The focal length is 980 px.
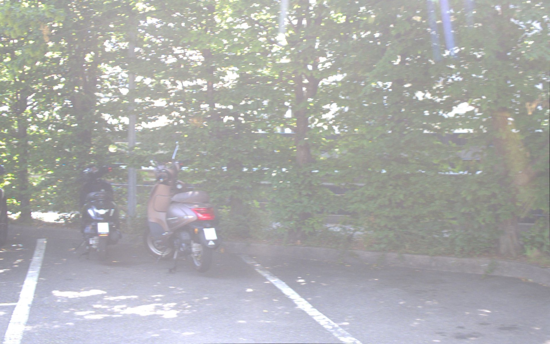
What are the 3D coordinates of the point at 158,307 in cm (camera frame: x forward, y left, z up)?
(870, 101, -122)

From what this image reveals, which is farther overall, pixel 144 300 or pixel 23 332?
pixel 144 300

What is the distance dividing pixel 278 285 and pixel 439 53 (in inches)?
116

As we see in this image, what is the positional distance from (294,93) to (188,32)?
59.4 inches

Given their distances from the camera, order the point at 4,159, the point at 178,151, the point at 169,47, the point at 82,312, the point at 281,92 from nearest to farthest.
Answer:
the point at 82,312 → the point at 281,92 → the point at 178,151 → the point at 169,47 → the point at 4,159

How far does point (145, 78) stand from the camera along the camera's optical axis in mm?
12555

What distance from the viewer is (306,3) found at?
9.43m

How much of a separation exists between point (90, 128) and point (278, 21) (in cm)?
297

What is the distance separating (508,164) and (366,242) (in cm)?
237

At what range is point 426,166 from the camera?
11.1 m

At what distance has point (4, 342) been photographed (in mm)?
7317

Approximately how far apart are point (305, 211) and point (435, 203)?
4.93 ft

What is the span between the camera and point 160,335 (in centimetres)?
754

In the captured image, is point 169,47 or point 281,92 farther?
point 169,47

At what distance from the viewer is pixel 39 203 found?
48.4 ft

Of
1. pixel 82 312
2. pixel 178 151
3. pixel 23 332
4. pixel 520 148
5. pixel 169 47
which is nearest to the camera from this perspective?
pixel 23 332

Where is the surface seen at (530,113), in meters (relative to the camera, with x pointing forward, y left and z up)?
(9.68, -2.54, 0.54)

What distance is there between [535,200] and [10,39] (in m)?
7.17

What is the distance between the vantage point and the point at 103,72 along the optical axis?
1338 cm

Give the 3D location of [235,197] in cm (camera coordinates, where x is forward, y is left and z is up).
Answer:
(1205, 47, -36)

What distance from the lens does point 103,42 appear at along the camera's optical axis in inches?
525

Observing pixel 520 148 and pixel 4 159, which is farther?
pixel 4 159

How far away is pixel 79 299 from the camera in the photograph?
358 inches
